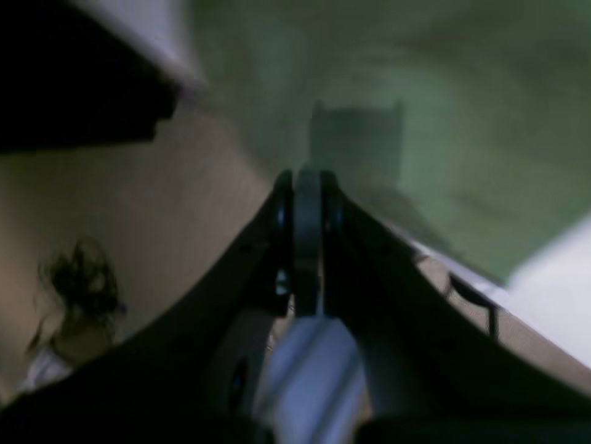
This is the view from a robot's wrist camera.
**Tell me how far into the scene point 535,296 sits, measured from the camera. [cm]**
16.8 centimeters

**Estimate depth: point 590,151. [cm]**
13.6 centimeters

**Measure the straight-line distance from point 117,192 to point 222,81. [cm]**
153.4 centimeters

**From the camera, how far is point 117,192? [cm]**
154.3 centimeters

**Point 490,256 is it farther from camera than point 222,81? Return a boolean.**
False

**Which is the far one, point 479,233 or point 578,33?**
Point 479,233

